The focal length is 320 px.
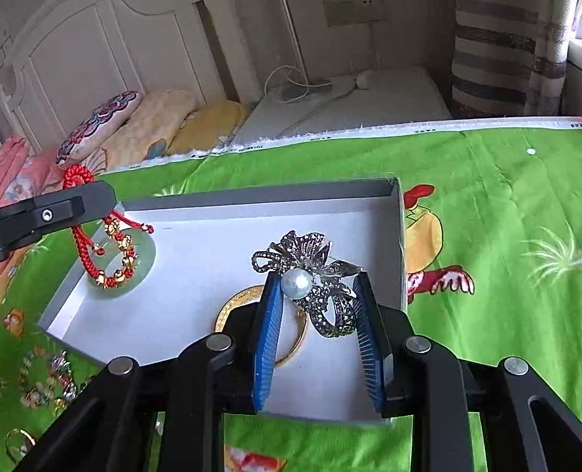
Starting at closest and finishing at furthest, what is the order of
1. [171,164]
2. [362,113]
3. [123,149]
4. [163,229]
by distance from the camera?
[163,229] → [171,164] → [362,113] → [123,149]

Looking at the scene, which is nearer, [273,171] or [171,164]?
[273,171]

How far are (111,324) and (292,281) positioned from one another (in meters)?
0.208

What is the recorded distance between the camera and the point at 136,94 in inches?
36.65

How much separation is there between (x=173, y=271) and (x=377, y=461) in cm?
21.2

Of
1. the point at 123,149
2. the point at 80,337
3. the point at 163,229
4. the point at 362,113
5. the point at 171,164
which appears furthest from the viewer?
the point at 123,149

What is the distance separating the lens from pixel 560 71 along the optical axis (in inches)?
11.62

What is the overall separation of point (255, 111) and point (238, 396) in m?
0.885

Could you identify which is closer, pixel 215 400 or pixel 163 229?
pixel 215 400

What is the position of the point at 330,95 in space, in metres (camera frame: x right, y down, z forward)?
(0.100, -0.371, 0.793)

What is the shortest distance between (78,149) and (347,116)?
0.783m

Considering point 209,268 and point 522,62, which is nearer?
point 209,268

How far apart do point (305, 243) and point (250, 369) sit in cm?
6.3

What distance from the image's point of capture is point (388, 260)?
205 mm

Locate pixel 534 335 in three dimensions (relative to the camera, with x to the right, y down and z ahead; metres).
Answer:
(0.136, 0.061, 0.140)

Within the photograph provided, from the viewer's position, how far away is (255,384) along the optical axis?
0.236ft

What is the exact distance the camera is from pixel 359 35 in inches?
31.60

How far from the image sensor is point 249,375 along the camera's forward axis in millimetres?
74

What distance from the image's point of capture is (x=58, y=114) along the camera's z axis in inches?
46.40

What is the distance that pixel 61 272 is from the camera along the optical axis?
317 mm

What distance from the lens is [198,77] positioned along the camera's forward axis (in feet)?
3.171

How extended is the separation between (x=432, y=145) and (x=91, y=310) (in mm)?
366

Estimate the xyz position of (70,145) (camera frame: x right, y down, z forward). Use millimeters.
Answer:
(-703, -261, 817)
